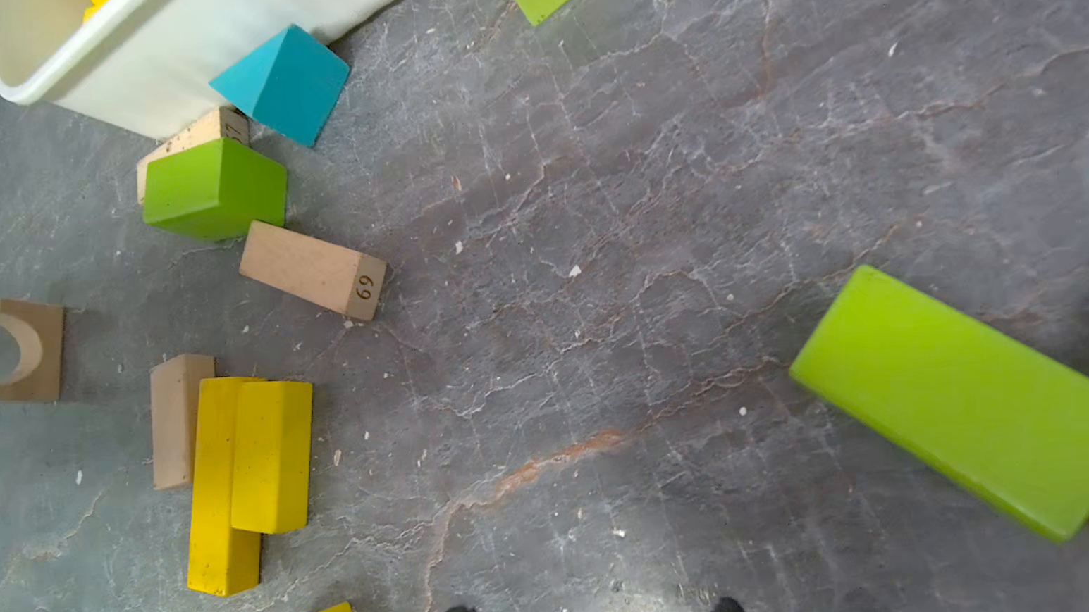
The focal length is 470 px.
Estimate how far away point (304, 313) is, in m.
0.223
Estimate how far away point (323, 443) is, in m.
0.212
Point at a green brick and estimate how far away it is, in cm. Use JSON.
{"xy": [1003, 417], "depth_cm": 9.6}
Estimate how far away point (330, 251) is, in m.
0.198
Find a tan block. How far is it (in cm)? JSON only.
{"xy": [326, 274], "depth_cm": 19.8}
